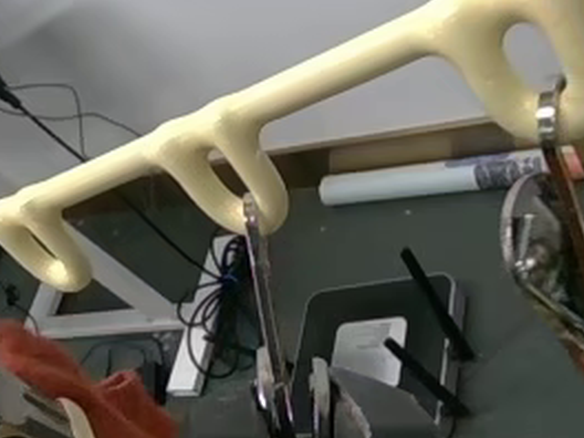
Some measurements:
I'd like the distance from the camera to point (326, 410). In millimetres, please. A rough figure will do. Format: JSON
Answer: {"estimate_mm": 95}
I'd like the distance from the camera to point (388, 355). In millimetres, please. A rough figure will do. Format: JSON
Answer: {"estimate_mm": 1113}
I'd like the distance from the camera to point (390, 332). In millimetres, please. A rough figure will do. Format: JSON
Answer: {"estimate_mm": 1134}
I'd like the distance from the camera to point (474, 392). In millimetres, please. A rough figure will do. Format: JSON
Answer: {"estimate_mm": 1090}
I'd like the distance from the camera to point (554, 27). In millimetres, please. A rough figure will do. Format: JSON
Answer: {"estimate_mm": 89}
